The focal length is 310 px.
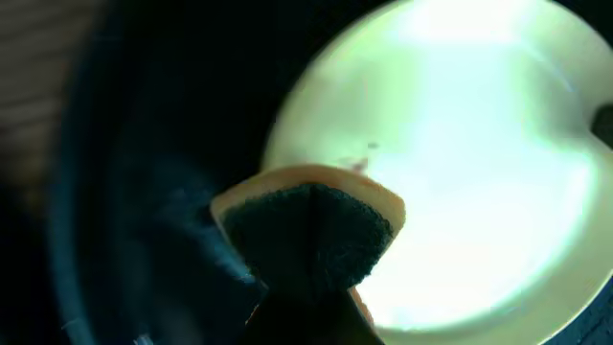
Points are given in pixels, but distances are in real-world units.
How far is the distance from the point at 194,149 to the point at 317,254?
3.46 inches

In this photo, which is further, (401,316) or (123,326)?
(401,316)

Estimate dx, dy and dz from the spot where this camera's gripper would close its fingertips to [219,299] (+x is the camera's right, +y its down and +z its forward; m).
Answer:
(-0.044, 0.030, 0.060)

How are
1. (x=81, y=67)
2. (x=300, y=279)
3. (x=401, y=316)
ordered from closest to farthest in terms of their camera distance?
(x=300, y=279) < (x=81, y=67) < (x=401, y=316)

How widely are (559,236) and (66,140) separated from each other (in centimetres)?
26.0

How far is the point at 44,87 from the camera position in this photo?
0.13 metres

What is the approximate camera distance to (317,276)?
0.08 metres

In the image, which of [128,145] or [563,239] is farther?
[563,239]

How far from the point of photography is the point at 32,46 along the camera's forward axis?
0.13 meters

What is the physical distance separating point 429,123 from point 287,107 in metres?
0.07

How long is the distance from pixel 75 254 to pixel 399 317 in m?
0.17

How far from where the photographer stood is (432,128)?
0.15 metres

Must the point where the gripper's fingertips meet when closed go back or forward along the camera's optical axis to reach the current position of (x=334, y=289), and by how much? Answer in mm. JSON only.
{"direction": "back", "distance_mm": 20}

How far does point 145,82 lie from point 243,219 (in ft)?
0.29

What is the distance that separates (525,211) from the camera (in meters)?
0.17

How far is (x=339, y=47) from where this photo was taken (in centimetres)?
13.8

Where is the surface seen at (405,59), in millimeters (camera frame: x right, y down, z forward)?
(44, -52, 142)

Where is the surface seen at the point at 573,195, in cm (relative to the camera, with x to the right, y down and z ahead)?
(14.7, 1.2, 17.1)

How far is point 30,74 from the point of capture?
0.435 feet

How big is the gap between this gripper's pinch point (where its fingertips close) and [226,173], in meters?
0.07

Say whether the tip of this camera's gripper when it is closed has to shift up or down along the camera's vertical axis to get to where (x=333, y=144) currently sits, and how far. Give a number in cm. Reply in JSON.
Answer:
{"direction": "up", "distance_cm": 4.7}

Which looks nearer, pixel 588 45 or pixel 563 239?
pixel 588 45

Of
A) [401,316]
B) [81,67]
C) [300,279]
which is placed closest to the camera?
[300,279]

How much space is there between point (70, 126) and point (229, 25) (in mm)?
82

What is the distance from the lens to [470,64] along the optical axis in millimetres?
146

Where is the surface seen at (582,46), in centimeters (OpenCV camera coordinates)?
(13.2, -6.1, 14.8)

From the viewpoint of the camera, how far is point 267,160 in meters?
0.14
